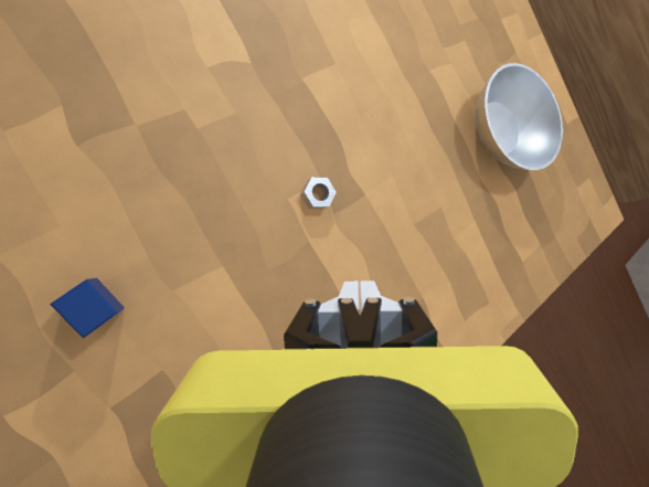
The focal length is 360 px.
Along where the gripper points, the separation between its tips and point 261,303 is 4.3 inches.
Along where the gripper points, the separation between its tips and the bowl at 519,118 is 12.1 inches.
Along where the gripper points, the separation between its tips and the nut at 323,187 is 6.4 inches.
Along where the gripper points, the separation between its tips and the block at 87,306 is 1.5 inches.
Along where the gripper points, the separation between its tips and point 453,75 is 11.4 inches.
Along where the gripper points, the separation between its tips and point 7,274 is 2.1 inches.
